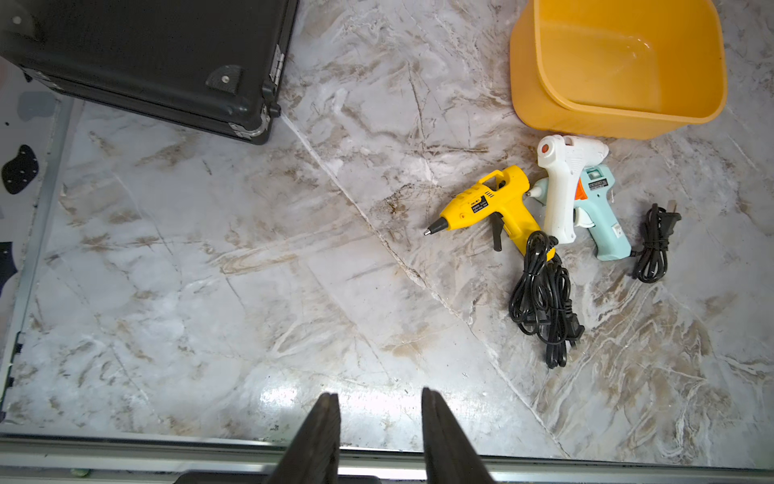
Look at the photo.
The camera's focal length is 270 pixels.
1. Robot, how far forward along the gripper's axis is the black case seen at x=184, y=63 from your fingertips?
Along the gripper's pointing direction, the black case lies ahead of the fingertips by 21.2 cm.
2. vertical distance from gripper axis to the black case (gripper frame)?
The gripper's vertical error to the black case, expressed in its own frame, is 11.9 cm up.
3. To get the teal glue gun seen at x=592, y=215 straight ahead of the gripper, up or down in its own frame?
In gripper coordinates, pointing straight at the teal glue gun seen at x=592, y=215 requires the gripper to move down.
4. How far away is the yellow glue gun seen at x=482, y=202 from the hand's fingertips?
Straight-line range from the fingertips to the yellow glue gun seen at x=482, y=202: 24.9 cm.
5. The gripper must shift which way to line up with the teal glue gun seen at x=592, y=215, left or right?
To bring the tool in line with the teal glue gun seen at x=592, y=215, nudge it right.
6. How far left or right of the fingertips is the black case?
Seen from the wrist camera, the black case is offset from the fingertips by 16.9 cm left.
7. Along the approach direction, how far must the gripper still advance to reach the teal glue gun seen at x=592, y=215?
The gripper's remaining advance to be level with the teal glue gun seen at x=592, y=215 is 24.6 cm.
